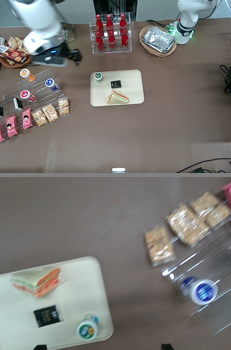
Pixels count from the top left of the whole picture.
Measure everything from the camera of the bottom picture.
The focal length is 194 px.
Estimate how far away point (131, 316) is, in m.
0.613
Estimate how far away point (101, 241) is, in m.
0.584
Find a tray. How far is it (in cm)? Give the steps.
Pixel: (6, 324)
Opposite edges: (36, 266), (54, 349)
Span in the image = √((54 - 36)² + (349 - 266)²) = 85 px
Actual span ≈ 26.9 cm
Distance = focal length · actual span / span in the image = 194 · 26.9 / 85 = 61.4 cm
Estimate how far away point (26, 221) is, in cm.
57.4
